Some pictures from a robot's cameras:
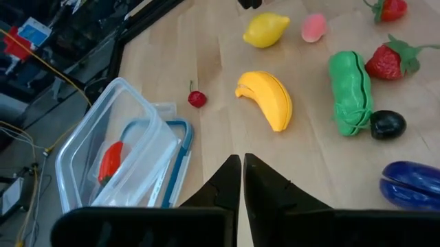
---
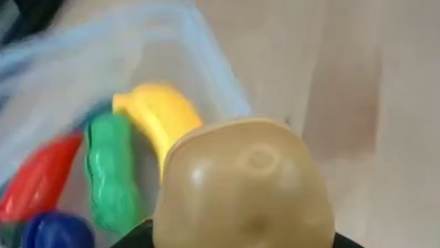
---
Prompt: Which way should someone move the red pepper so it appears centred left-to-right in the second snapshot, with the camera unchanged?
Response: right

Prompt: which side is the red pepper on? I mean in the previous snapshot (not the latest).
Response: left

